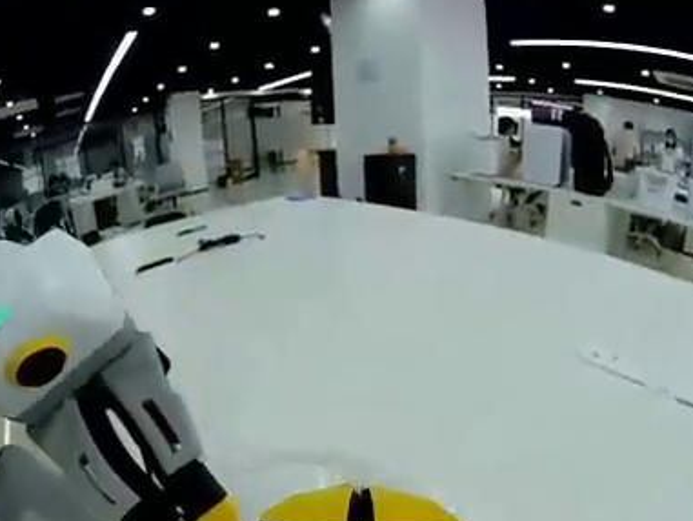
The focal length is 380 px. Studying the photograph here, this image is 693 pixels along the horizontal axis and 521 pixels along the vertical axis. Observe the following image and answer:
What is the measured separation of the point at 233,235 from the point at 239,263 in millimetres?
248

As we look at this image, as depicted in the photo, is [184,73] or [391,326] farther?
[184,73]

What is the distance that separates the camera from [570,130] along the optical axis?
221.0 cm

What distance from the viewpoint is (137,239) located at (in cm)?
134.5

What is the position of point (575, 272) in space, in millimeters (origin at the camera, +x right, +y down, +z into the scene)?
(565, 17, 832)

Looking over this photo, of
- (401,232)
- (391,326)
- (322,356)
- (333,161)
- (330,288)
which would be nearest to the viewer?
(322,356)

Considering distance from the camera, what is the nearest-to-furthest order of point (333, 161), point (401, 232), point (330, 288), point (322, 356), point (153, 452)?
point (153, 452), point (322, 356), point (330, 288), point (401, 232), point (333, 161)

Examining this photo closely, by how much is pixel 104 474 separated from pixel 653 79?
671.8cm

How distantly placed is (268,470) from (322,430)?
0.271 feet

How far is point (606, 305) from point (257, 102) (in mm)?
6343

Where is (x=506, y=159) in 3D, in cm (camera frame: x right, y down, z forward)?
(111.1, -73.1, 247.9)

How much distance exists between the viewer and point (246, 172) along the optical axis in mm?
5893

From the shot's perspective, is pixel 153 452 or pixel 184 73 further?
pixel 184 73

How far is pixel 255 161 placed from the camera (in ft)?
19.364

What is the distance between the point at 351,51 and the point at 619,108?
482.0cm

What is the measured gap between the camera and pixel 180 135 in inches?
231.87

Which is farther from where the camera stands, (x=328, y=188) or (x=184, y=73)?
(x=184, y=73)

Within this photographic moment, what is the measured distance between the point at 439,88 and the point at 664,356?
8.263 feet

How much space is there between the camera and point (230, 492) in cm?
32.0

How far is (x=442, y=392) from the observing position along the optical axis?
460mm

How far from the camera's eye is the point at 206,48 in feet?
14.788

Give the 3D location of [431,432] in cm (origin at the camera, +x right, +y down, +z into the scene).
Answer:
(9.6, 19.2, 39.3)

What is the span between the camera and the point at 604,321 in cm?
59.4
